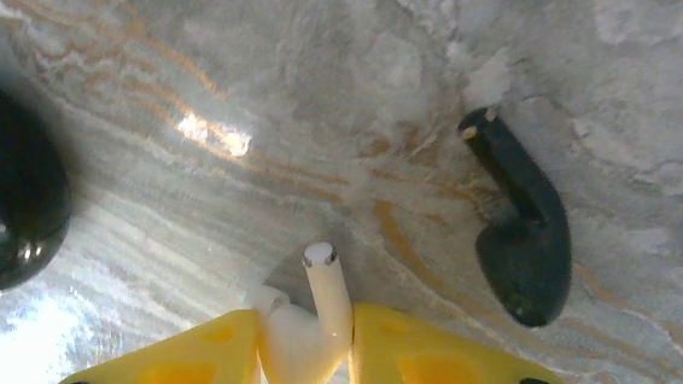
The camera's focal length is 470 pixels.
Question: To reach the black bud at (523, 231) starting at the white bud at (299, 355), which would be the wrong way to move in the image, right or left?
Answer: left

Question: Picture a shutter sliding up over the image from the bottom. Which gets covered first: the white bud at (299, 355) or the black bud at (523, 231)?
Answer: the white bud

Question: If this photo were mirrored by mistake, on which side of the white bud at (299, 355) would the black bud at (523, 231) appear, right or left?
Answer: left

